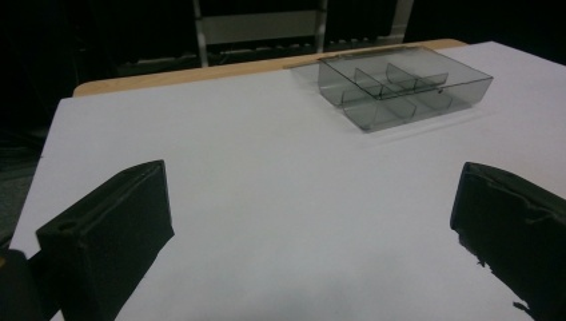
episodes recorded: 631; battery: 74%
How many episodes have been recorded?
So far, 631 episodes have been recorded.

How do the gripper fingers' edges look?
Rough and ragged in places

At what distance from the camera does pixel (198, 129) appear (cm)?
33.3

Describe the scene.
Two dark gripper fingers reach in from the left and right over a table with a white covering. A clear, smoky plastic organizer with dividers sits toward the far side. The background is dark, with a pale frame standing behind the table.

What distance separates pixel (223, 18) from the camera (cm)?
157.0

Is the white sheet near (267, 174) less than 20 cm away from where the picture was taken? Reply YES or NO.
NO

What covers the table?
A plain white sheet covers most of the wooden tabletop.

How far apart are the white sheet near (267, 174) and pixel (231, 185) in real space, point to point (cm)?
3.6

